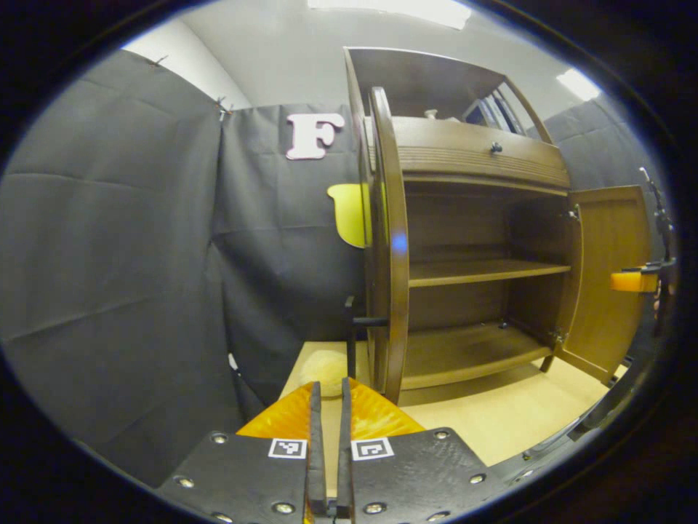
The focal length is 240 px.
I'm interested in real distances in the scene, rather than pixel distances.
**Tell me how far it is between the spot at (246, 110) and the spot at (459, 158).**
~113.9 centimeters

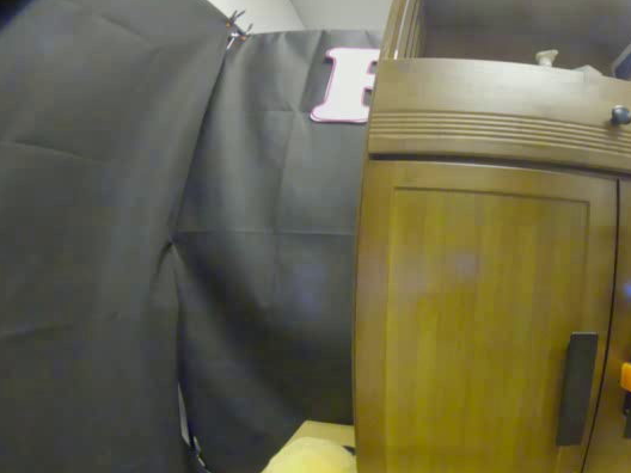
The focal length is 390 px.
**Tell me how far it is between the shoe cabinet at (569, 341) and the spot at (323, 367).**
~69.9 centimeters

